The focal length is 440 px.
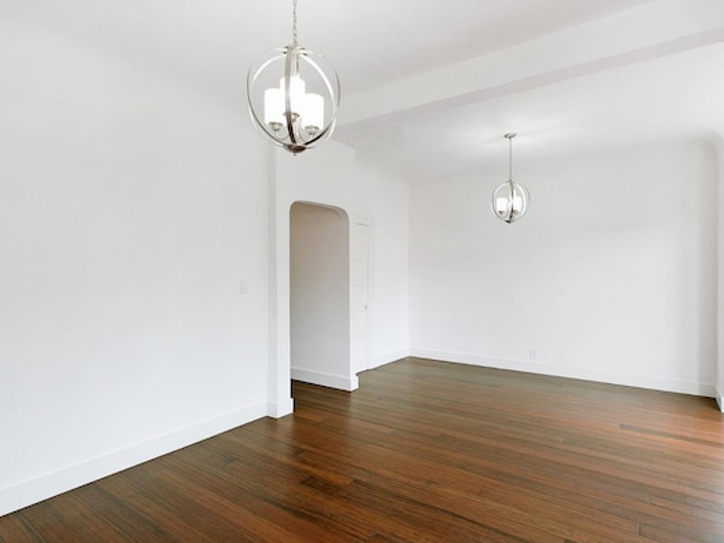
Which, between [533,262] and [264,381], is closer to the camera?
[264,381]

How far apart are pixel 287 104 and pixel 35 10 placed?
1918 millimetres

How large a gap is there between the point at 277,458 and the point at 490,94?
10.1 ft

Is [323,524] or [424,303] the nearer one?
[323,524]

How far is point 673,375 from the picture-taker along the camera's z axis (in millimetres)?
4896

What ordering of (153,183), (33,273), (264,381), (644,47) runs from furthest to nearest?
(264,381) → (153,183) → (33,273) → (644,47)

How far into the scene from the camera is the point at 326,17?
254cm

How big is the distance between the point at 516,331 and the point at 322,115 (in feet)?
16.1

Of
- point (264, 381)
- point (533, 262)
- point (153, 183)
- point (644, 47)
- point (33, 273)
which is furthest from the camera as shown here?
point (533, 262)

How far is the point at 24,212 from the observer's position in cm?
276

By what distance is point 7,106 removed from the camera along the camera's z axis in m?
2.70

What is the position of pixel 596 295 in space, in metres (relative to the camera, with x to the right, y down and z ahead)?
(2.96, 0.30, 5.38)

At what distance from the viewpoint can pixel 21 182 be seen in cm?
275

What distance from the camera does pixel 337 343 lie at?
5.29 meters

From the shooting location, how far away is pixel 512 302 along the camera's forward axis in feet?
19.8

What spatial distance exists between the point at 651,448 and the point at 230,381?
3.57 metres

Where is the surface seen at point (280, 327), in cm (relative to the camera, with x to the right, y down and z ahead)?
(-79, 55, 434)

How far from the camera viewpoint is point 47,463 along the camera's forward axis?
9.45 feet

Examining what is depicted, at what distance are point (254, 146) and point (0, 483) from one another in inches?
120

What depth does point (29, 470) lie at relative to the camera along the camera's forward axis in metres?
2.80

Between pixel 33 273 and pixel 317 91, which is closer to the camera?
pixel 33 273

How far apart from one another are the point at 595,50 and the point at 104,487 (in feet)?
13.6

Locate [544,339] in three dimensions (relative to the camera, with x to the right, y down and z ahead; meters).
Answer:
(2.44, 0.91, 5.77)
